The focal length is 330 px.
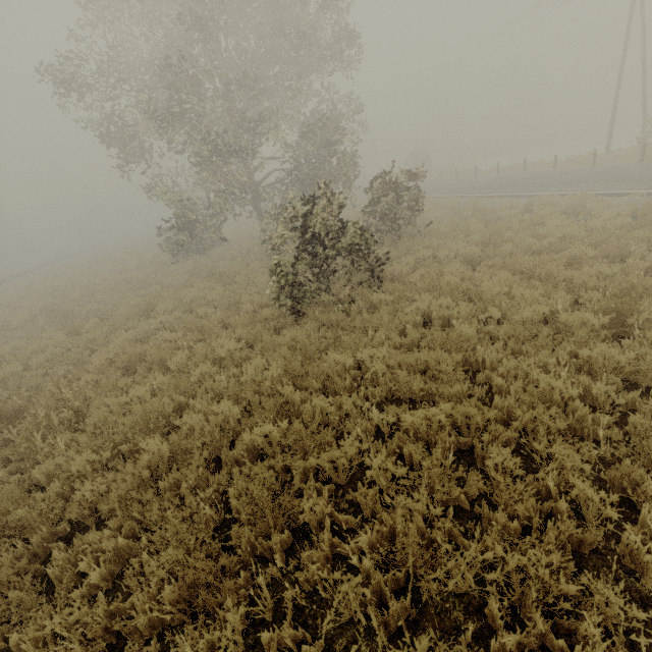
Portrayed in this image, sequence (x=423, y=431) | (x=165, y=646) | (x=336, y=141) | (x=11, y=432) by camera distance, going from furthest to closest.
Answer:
(x=336, y=141)
(x=11, y=432)
(x=423, y=431)
(x=165, y=646)

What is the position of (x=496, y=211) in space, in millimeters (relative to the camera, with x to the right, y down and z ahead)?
(7140, -4796, 13641)

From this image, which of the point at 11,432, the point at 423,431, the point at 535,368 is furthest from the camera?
the point at 11,432

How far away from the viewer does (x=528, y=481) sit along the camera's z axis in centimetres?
338

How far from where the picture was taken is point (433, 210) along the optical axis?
19016 mm

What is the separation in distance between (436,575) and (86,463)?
17.4 ft

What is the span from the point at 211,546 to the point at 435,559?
7.77 ft

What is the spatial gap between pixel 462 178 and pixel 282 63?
60.5 ft

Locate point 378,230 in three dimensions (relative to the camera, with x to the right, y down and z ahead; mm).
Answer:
(2273, -4127, 14125)

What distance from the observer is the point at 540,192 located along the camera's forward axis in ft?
54.8

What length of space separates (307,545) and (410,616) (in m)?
1.13

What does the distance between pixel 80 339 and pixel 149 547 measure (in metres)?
9.57

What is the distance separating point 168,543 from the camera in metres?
3.67

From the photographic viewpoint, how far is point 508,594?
274 centimetres

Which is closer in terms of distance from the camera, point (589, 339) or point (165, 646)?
point (165, 646)

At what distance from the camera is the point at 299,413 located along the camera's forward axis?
17.9 feet

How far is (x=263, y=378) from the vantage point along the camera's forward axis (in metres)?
6.52

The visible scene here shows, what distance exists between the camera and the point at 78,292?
1802 centimetres

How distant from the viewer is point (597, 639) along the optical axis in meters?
2.35

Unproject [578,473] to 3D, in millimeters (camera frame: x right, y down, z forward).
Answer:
(2565, 1498, 3316)

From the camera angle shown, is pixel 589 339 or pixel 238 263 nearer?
pixel 589 339
